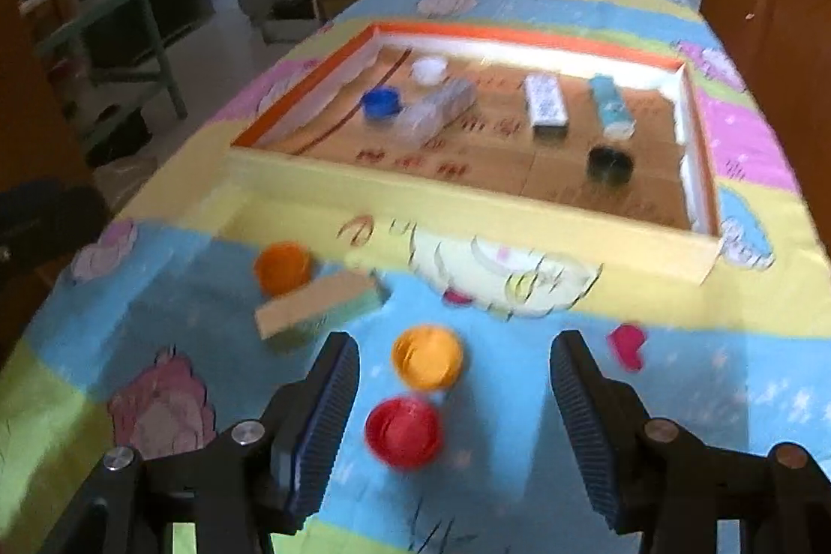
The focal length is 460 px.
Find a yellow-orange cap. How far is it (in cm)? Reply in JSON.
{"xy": [427, 354], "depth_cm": 19.8}
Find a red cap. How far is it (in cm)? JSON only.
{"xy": [402, 432], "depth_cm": 17.2}
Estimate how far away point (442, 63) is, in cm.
38.5
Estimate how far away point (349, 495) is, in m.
0.157
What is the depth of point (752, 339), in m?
0.198
